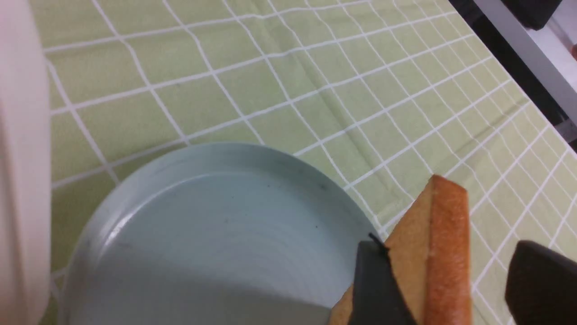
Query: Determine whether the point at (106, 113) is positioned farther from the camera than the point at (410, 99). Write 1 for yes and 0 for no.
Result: 0
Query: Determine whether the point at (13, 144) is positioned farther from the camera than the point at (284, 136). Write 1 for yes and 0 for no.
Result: 0
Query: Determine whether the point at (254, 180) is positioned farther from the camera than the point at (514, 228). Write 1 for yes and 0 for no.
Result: 0
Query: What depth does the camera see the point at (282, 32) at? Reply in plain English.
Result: The depth is 15.8 inches.
